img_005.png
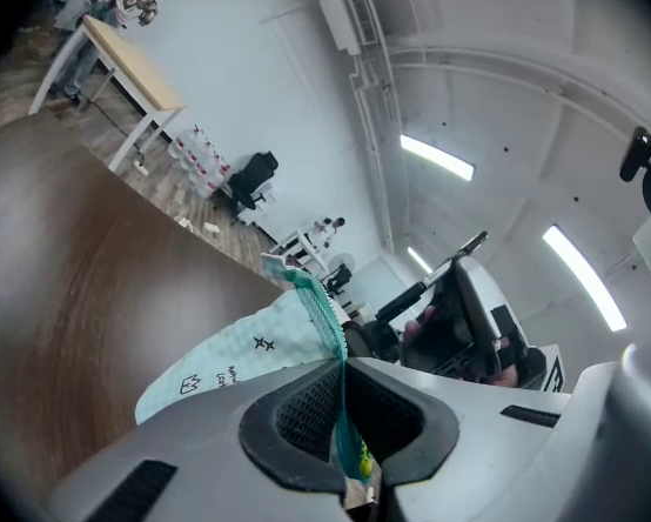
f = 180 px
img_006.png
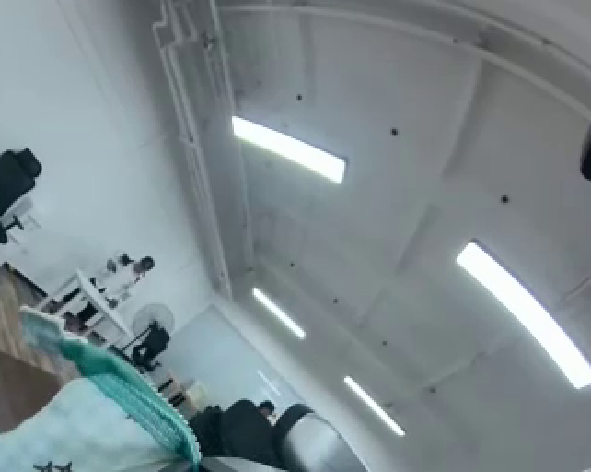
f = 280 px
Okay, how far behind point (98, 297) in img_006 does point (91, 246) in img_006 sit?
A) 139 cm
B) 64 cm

B)

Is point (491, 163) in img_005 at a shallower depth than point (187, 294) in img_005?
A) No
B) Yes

A)

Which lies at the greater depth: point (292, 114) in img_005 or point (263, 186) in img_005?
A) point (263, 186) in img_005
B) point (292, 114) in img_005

A)

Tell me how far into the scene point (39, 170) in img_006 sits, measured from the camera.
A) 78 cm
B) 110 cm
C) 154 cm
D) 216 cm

D)

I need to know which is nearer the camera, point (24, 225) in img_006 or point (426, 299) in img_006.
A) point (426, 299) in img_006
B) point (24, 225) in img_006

B)

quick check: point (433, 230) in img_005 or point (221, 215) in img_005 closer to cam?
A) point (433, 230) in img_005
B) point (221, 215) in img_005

B)

